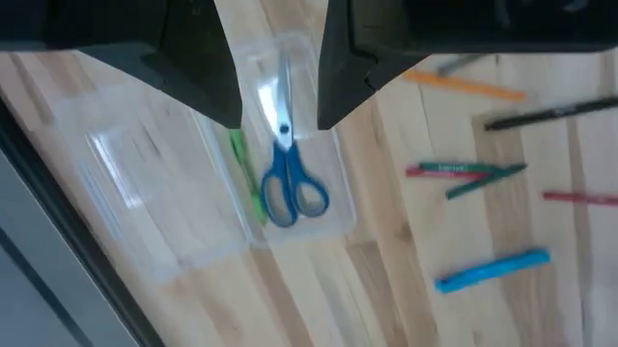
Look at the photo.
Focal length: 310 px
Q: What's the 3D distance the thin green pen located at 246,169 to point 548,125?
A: Approx. 32.5 cm.
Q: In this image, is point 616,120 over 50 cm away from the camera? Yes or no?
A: No.
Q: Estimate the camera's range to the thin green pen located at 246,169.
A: Approx. 36.2 cm.
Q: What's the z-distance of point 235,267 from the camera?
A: Approx. 41.8 cm.
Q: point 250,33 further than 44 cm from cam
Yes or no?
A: No.
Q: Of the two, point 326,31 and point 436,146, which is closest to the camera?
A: Point 326,31.
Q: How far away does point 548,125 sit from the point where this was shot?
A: Approx. 32.0 cm.
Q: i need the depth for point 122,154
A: Approx. 37.3 cm.
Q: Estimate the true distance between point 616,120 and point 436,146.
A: Approx. 17.4 cm.
